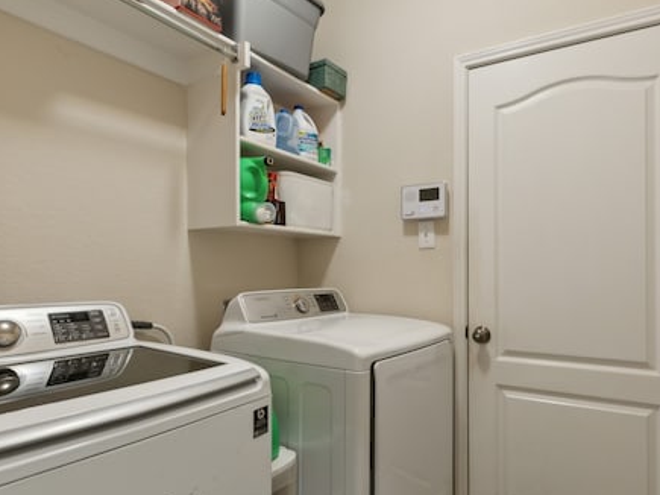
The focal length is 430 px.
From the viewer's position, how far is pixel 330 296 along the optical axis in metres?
2.11

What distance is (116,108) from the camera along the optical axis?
164 cm

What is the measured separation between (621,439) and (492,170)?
1.16 metres

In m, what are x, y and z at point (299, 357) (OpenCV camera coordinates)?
(-0.09, 0.35, 1.39)

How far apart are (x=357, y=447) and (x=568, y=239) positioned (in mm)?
1116

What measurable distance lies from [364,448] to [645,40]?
5.68 feet

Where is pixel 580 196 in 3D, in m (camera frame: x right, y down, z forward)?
(0.98, -0.20, 1.59)

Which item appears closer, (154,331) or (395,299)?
(154,331)

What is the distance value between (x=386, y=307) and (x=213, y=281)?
79cm

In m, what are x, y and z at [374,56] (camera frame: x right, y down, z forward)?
(0.23, -0.94, 2.17)

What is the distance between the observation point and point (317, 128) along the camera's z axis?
2.33 metres

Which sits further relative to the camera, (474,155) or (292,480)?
(474,155)

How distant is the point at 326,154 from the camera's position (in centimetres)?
223

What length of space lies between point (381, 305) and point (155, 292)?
3.21 ft

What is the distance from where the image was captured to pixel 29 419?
720mm

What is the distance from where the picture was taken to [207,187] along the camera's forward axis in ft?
5.81

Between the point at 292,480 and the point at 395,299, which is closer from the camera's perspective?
the point at 292,480

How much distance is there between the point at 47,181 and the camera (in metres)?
1.46

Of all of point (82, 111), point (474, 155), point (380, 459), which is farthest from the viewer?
point (474, 155)

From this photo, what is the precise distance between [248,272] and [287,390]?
81 centimetres

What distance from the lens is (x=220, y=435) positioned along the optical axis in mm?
920

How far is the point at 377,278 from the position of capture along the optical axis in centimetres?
210

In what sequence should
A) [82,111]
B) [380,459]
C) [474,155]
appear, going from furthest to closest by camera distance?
[474,155]
[82,111]
[380,459]
